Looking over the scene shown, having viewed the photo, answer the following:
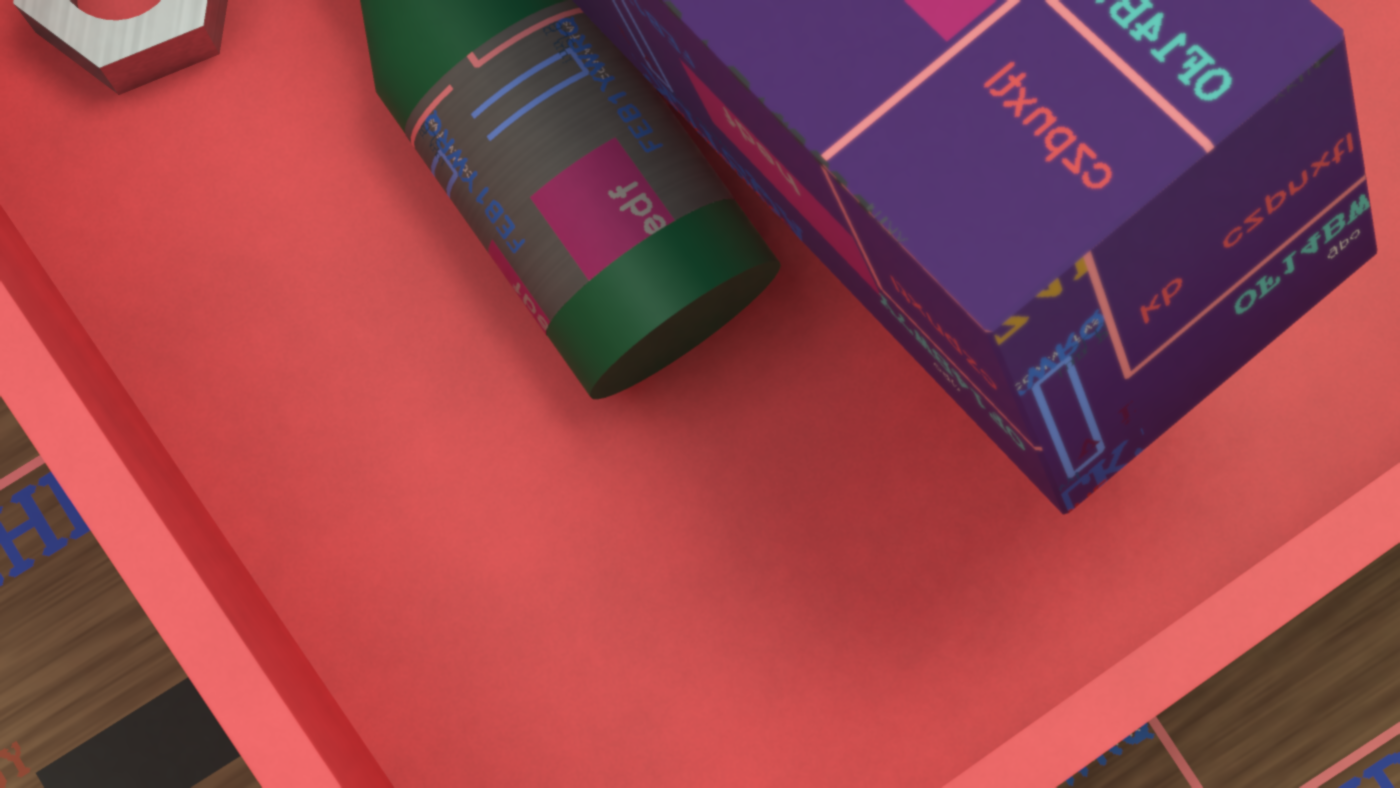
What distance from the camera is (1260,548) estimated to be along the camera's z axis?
61.4 cm

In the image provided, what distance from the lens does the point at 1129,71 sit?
466 millimetres

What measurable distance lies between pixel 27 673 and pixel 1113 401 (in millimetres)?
239

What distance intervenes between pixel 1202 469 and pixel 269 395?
0.188 m

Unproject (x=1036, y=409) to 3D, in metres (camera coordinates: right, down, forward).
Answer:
(0.053, 0.002, 0.482)

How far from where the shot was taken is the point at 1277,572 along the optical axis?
49.6 cm

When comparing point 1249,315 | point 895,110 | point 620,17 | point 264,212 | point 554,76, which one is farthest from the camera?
point 264,212

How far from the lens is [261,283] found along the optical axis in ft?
2.053

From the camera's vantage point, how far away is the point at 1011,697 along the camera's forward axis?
61.0 cm

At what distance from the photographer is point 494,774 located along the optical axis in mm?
608

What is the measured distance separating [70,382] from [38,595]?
123 millimetres

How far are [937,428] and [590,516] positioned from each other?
7.2cm

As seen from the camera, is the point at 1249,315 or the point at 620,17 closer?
the point at 1249,315

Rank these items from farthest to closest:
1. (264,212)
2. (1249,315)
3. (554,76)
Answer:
1. (264,212)
2. (554,76)
3. (1249,315)

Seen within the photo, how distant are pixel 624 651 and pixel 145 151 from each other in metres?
0.142

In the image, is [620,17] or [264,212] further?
[264,212]

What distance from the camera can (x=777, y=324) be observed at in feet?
2.045

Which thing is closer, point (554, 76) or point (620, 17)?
point (620, 17)

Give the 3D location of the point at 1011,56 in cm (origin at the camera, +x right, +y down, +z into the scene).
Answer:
(4.8, -5.2, 47.2)

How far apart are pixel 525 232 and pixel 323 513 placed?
0.248ft

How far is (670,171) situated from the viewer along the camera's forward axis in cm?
58.7

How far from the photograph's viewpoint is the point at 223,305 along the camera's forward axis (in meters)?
0.625

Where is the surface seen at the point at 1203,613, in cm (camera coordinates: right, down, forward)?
(8.1, 3.5, 49.5)
